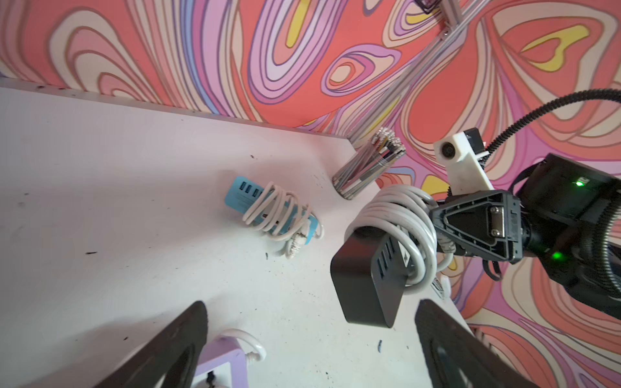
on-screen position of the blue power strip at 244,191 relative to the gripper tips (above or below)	above
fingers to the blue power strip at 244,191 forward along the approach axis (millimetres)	235
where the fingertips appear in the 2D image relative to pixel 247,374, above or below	above
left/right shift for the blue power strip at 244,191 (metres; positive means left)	0.103
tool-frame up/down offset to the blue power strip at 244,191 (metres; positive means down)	0.064
